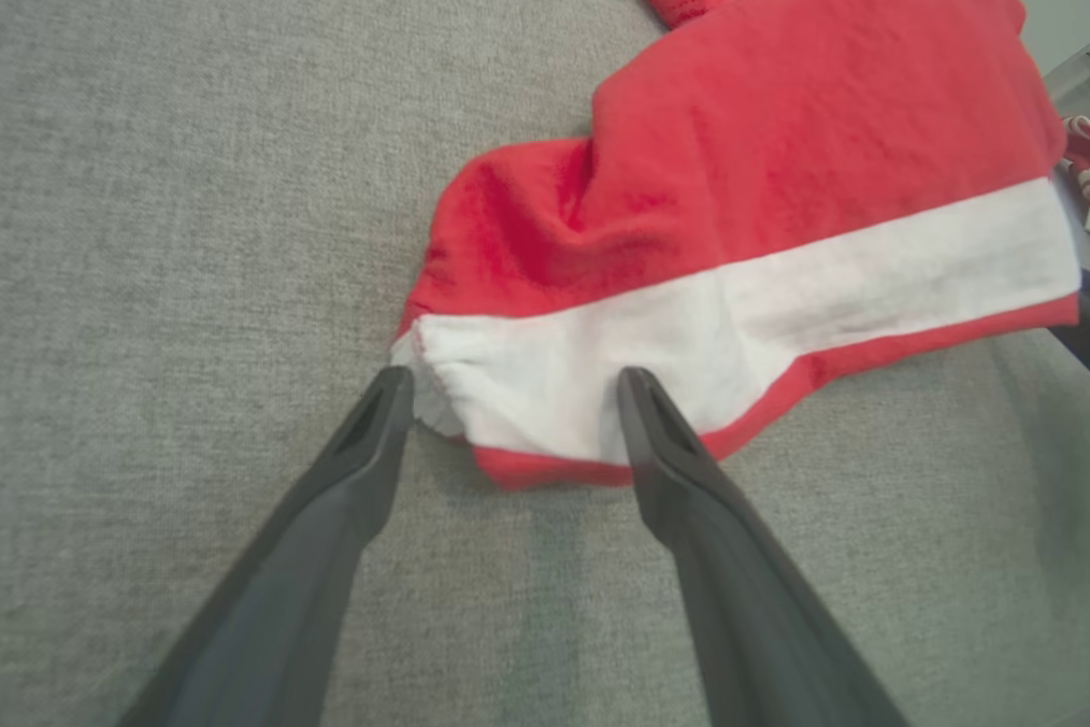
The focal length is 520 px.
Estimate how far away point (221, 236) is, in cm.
11.1
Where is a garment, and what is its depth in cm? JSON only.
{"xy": [793, 227], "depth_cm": 13.3}
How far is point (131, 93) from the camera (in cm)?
11.4
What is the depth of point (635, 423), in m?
0.090
